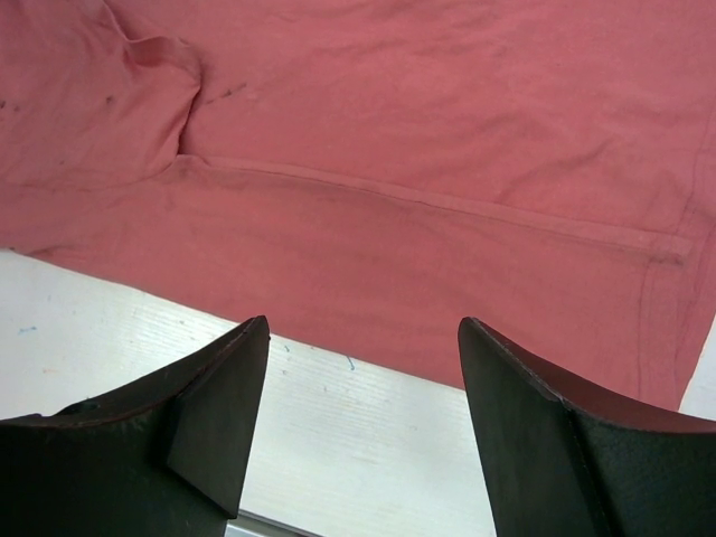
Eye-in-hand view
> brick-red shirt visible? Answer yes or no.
Yes.
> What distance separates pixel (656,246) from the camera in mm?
305 mm.
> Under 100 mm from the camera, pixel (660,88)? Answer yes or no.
No.
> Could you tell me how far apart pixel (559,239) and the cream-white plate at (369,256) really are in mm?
I can't answer that: there isn't a cream-white plate in the photo.
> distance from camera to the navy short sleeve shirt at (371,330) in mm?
No navy short sleeve shirt in view, so I can't say.
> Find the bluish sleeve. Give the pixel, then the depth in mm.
No bluish sleeve in view, so I can't say.
